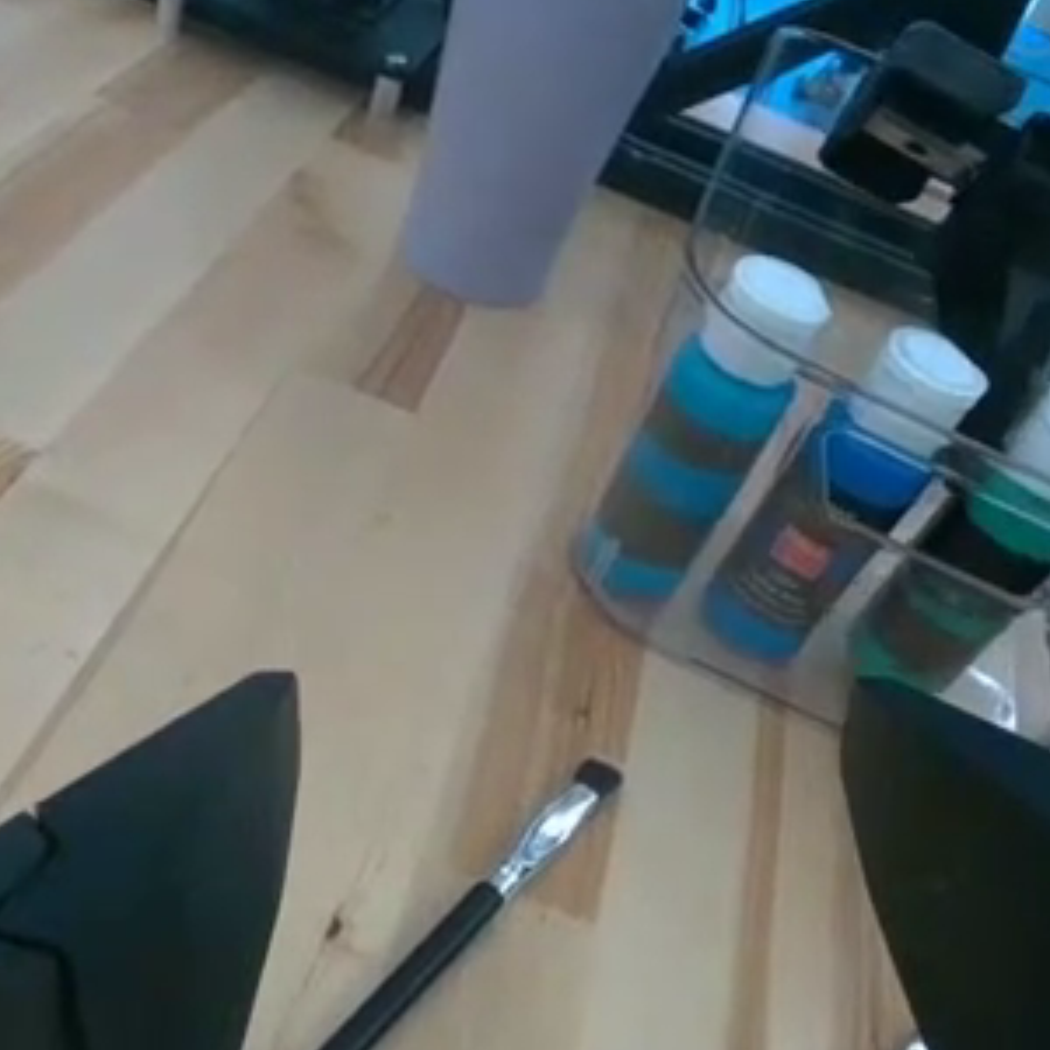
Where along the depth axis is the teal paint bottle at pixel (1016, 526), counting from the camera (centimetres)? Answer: 27.6 centimetres
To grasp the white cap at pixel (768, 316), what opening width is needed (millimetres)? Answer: 24 millimetres
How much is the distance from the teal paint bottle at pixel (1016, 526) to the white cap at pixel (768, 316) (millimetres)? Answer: 80 millimetres
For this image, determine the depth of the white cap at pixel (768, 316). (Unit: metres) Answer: 0.275 metres
